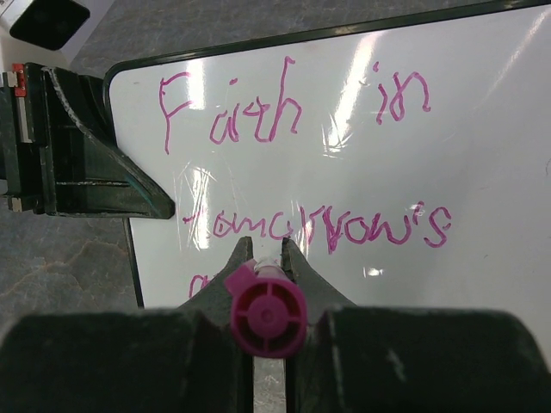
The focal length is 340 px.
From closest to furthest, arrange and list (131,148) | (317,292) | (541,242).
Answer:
(317,292) → (541,242) → (131,148)

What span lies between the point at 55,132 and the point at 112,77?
0.180ft

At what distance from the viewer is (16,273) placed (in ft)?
1.378

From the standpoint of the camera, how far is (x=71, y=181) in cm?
23.8

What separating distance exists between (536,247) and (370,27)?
150mm

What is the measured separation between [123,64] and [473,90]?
0.217 metres

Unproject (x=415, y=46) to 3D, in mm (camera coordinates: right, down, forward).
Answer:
(76, -86, 178)

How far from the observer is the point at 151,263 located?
10.12 inches

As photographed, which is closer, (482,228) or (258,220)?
(482,228)

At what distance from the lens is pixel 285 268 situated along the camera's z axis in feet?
0.361

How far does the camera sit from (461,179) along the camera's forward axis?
0.186 metres

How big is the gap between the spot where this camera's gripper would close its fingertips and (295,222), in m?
0.072

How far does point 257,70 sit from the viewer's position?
20.4 cm

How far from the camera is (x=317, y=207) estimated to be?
0.213 metres

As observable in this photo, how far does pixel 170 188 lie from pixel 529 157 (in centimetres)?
21.8

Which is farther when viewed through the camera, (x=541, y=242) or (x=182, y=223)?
(x=182, y=223)

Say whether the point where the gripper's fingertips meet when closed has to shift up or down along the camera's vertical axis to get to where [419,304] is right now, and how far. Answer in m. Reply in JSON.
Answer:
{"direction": "down", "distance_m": 0.041}

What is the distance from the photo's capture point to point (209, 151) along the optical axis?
225mm

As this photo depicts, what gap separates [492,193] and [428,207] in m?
0.034

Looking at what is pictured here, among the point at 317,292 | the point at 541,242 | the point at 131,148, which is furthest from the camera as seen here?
the point at 131,148

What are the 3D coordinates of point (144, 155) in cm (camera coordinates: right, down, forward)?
(-9.2, -3.7, 23.8)

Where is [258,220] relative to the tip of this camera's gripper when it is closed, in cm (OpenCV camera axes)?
(-0.8, -0.9, 7.7)

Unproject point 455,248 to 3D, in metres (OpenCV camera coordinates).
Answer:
(0.104, 0.024, 0.192)

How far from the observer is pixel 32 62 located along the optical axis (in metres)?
0.221

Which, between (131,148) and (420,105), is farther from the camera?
(131,148)

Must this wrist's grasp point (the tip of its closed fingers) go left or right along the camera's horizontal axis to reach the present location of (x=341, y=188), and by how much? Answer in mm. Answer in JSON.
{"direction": "right", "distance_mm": 43}

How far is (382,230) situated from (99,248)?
32.5 centimetres
